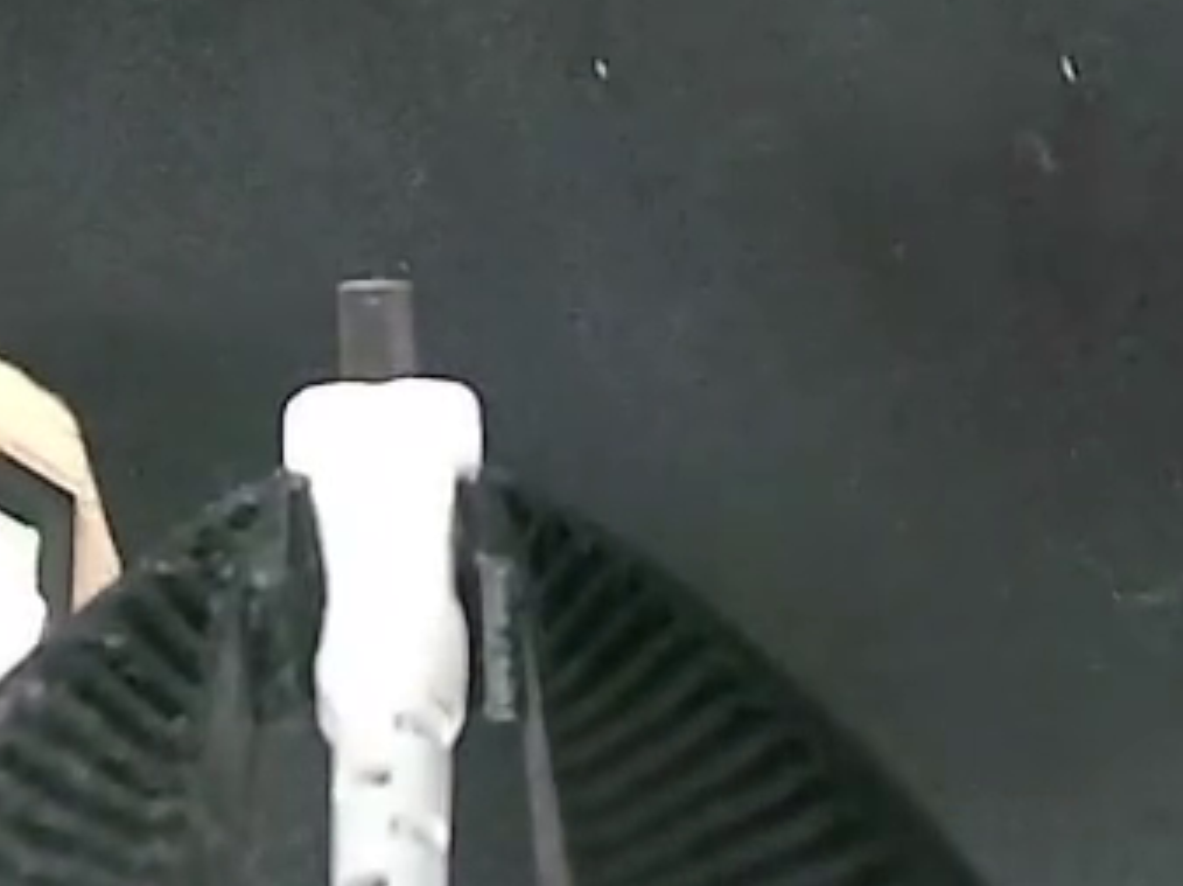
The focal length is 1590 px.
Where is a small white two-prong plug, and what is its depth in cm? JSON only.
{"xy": [383, 446], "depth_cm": 13.7}
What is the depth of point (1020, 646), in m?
0.236
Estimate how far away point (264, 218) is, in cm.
20.5
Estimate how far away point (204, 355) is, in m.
0.214
